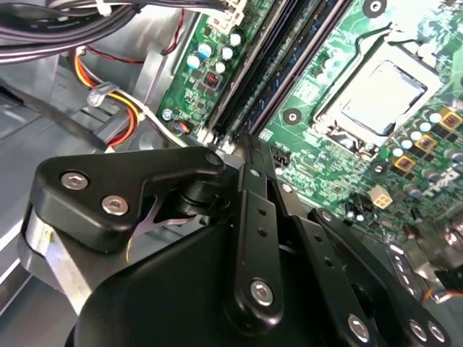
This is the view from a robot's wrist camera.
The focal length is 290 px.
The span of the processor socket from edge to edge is 5cm.
